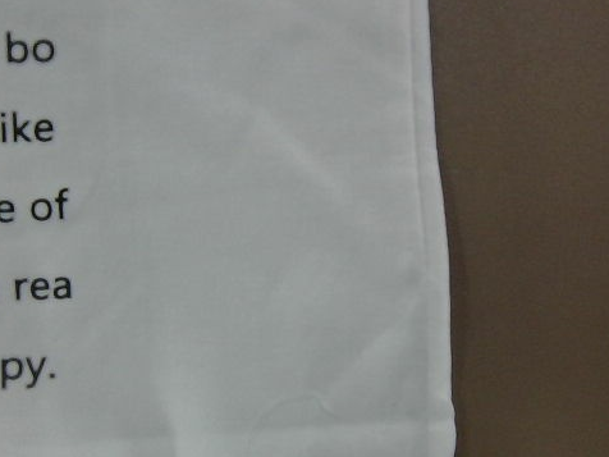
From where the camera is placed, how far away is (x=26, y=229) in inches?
6.63

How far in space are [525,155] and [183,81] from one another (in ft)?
0.322

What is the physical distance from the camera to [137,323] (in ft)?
0.548

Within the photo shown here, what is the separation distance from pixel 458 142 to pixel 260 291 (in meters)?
0.070

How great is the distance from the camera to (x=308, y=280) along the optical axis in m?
0.166

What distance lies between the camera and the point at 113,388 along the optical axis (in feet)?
0.547

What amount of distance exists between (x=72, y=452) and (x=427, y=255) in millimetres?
115

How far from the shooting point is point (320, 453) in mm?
165

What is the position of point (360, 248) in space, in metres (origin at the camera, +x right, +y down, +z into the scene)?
(0.016, 0.006, 0.165)

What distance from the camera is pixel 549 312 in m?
0.166

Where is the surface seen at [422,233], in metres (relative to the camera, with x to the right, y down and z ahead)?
(0.033, 0.001, 0.165)

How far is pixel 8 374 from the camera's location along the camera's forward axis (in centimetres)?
16.8

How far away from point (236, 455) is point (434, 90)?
0.118 m

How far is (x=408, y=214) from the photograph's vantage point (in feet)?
0.543

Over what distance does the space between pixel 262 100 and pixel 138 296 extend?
0.065m

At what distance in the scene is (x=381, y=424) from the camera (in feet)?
0.540

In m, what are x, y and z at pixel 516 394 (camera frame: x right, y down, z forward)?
(0.060, 0.047, 0.165)

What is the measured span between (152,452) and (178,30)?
119 mm
